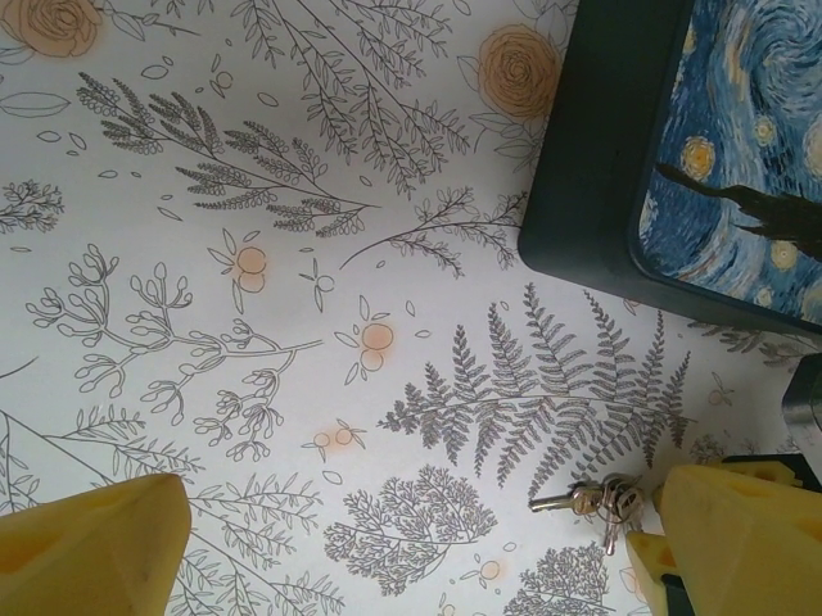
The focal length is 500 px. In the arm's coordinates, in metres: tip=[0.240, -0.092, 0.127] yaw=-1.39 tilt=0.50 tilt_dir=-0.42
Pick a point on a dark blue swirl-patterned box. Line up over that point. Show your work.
Dark blue swirl-patterned box: at (719, 140)
Going straight down, the gripper lands at: (339, 381)
Gap right in the picture ≈ 0.109 m
Gap up in the picture ≈ 0.083 m
Picture right, in the arm's axes = (cos(yaw), sin(yaw)) = (cos(-1.39), sin(-1.39)) = (0.180, -0.984)
Picture up, in the arm's axes = (-sin(yaw), cos(yaw)) = (0.984, 0.180)
Move = gap right · picture right + gap up · picture up = 0.109 · (0.180, -0.984) + 0.083 · (0.984, 0.180) = (0.101, -0.092) m
New position = tip + move = (0.240, -0.092) + (0.101, -0.092) = (0.341, -0.184) m
Length of the move = √(0.101² + (-0.092)²) = 0.137 m
Lined up before the move (within 0.02 m)? 0.137 ≥ 0.02, so no
